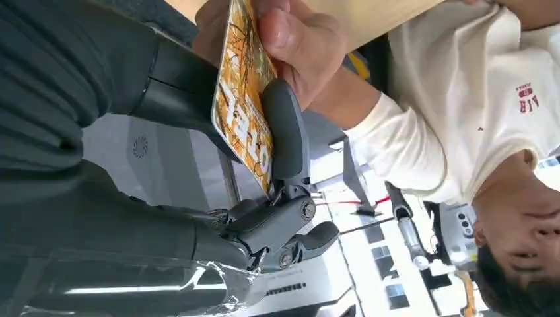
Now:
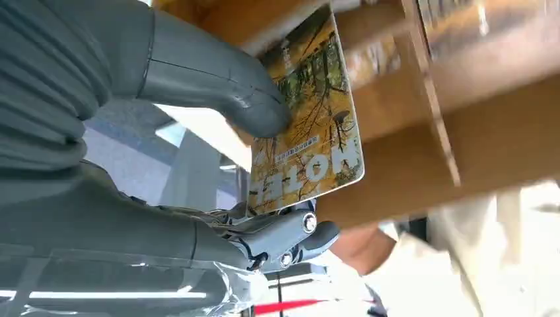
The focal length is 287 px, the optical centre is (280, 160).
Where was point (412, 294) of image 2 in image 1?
[376, 138]
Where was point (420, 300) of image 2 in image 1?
[384, 141]
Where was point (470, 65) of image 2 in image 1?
out of view
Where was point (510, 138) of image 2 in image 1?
out of view
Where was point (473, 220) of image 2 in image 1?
[432, 60]
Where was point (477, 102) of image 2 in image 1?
out of view
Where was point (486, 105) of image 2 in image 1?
out of view
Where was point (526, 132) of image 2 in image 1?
out of view
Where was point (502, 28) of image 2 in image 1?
out of view
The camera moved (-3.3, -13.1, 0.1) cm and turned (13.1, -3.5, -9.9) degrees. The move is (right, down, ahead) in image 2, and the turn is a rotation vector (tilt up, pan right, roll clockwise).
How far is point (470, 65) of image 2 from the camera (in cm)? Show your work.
In image 1: out of view, so can't triangulate
Depth ≈ 17.2 cm
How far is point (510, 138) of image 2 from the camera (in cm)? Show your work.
In image 1: out of view, so can't triangulate
Depth ≈ 16.7 cm
